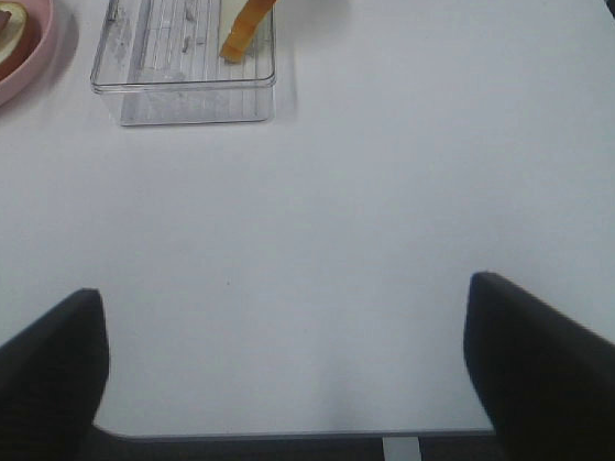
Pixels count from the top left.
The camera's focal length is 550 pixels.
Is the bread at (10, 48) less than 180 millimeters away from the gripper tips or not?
No
